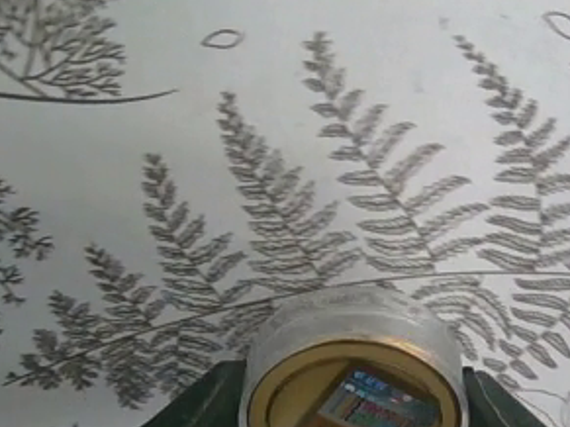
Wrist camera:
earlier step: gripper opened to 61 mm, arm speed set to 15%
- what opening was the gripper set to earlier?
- The gripper was opened to 61 mm.
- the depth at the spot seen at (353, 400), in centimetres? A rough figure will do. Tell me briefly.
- Its depth is about 13 centimeters.
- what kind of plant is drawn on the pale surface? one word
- Fern
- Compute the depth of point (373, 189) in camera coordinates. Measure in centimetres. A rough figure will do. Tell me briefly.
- Roughly 16 centimeters from the viewpoint.
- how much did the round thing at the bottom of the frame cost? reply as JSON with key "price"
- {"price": "can't tell from the photo"}
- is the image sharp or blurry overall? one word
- Blurry
